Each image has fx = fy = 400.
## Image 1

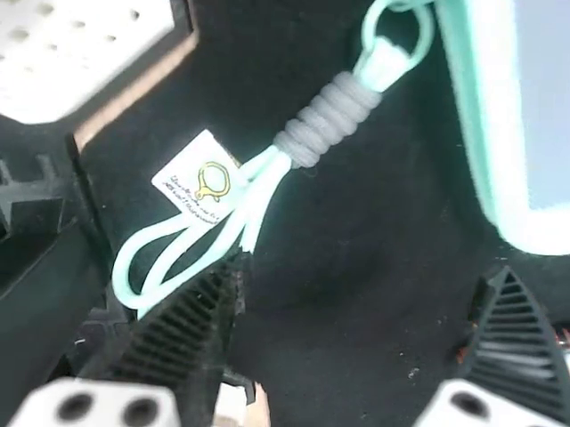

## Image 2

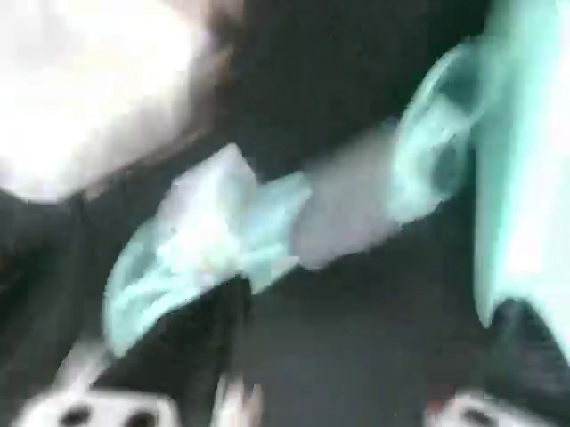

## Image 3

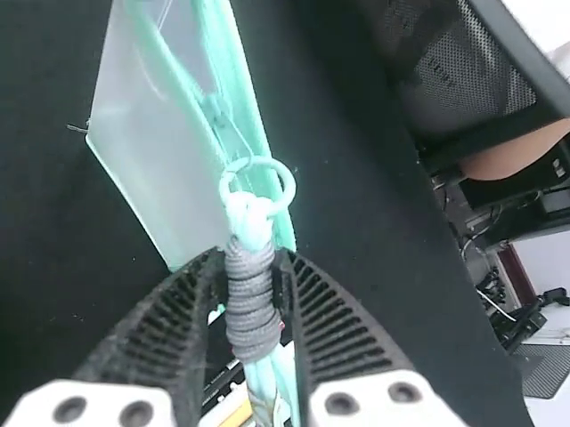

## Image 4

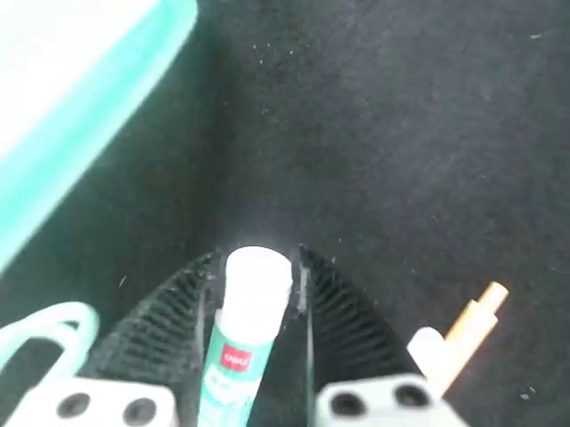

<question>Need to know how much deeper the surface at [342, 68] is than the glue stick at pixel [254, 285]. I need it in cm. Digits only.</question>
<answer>2.1</answer>
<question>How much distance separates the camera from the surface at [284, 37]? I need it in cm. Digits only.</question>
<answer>13.9</answer>
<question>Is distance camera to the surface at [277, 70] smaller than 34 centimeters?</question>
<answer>yes</answer>
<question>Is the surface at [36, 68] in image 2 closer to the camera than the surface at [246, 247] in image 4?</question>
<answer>yes</answer>
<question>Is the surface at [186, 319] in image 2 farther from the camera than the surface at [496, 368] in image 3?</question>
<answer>no</answer>
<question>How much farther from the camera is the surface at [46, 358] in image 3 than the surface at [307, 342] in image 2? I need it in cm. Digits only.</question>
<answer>6.7</answer>
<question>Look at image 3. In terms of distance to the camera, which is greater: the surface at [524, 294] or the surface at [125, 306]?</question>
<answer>surface at [524, 294]</answer>
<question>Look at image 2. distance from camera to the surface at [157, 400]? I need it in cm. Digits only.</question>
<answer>7.5</answer>
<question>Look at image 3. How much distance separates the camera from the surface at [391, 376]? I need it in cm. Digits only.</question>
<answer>8.0</answer>
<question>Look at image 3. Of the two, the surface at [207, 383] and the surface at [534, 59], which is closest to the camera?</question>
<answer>surface at [207, 383]</answer>
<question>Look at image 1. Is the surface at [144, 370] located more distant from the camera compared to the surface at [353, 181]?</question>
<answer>no</answer>
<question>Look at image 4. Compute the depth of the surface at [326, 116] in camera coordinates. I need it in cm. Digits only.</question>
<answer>14.7</answer>
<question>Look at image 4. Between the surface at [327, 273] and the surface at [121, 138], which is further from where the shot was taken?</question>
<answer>surface at [121, 138]</answer>
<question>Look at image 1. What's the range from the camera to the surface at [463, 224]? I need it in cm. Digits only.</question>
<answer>15.8</answer>
